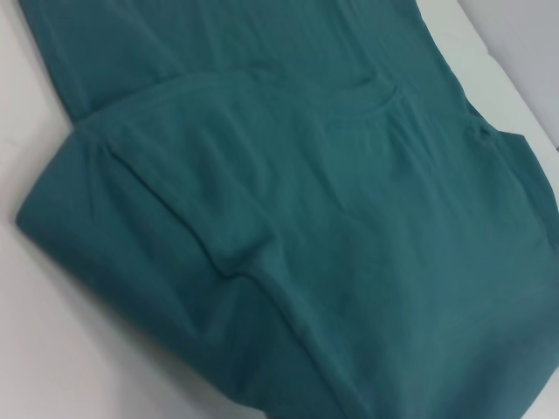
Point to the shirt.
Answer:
[332, 227]

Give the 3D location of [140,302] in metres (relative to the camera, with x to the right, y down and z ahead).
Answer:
(-0.051, 0.034, 0.203)

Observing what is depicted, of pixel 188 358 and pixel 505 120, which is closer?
pixel 188 358

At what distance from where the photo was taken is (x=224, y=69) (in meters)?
0.32

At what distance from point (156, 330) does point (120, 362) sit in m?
0.02

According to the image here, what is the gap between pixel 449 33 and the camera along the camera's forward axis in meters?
0.76

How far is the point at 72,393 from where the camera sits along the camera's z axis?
0.18 m

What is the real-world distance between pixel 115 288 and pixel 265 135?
0.14m

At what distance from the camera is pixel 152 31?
0.29 m

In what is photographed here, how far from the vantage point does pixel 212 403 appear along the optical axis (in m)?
0.21

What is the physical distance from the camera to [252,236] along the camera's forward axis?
0.808 ft

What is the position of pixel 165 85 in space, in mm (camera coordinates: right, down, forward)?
(-55, -65, 272)

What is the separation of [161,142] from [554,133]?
767 millimetres

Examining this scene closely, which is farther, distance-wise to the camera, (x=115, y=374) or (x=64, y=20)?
(x=64, y=20)

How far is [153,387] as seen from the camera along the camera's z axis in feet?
0.64

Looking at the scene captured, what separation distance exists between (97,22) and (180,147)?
8.1 centimetres

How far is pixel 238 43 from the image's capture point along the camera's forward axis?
349mm

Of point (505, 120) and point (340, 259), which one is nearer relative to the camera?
point (340, 259)
